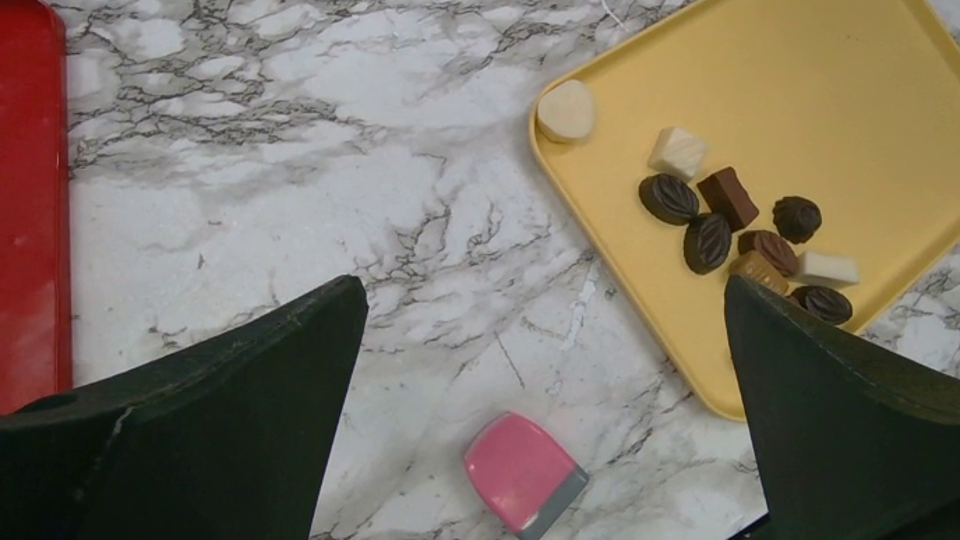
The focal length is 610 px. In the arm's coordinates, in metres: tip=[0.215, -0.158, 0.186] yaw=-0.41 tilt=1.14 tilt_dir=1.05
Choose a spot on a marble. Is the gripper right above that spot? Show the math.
Marble: at (325, 17)
Spot straight below the gripper: (473, 331)
Error right in the image ≈ -0.086 m
Error up in the image ≈ 0.166 m
Image right, in the arm's axes = (cos(yaw), sin(yaw)) = (cos(-0.41), sin(-0.41)) = (0.917, -0.399)
Image up, in the arm's axes = (-sin(yaw), cos(yaw)) = (0.399, 0.917)
Move = error right × image right + error up × image up = -0.086 × (0.917, -0.399) + 0.166 × (0.399, 0.917) = (-0.013, 0.187) m
Target = tip + move = (0.215, -0.158) + (-0.013, 0.187) = (0.202, 0.029) m
Distance to move = √((-0.013)² + 0.187²) = 0.187 m
Lined up (within 0.02 m)? 0.187 ≥ 0.02, so no
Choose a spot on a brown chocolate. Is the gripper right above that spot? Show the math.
Brown chocolate: at (724, 194)
Spot straight below the gripper: (473, 331)
Error right in the image ≈ 0.136 m
Error up in the image ≈ 0.076 m
Image right, in the arm's axes = (cos(yaw), sin(yaw)) = (cos(-0.41), sin(-0.41)) = (0.917, -0.399)
Image up, in the arm's axes = (-sin(yaw), cos(yaw)) = (0.399, 0.917)
Move = error right × image right + error up × image up = 0.136 × (0.917, -0.399) + 0.076 × (0.399, 0.917) = (0.155, 0.015) m
Target = tip + move = (0.215, -0.158) + (0.155, 0.015) = (0.370, -0.143) m
Distance to move = √(0.155² + 0.015²) = 0.156 m
Lined up (within 0.02 m)? 0.156 ≥ 0.02, so no
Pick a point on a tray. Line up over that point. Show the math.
Tray: at (807, 69)
Spot straight below the gripper: (473, 331)
Error right in the image ≈ 0.211 m
Error up in the image ≈ 0.172 m
Image right, in the arm's axes = (cos(yaw), sin(yaw)) = (cos(-0.41), sin(-0.41)) = (0.917, -0.399)
Image up, in the arm's axes = (-sin(yaw), cos(yaw)) = (0.399, 0.917)
Move = error right × image right + error up × image up = 0.211 × (0.917, -0.399) + 0.172 × (0.399, 0.917) = (0.262, 0.074) m
Target = tip + move = (0.215, -0.158) + (0.262, 0.074) = (0.477, -0.084) m
Distance to move = √(0.262² + 0.074²) = 0.272 m
Lined up already (within 0.02 m)? 0.272 ≥ 0.02, so no
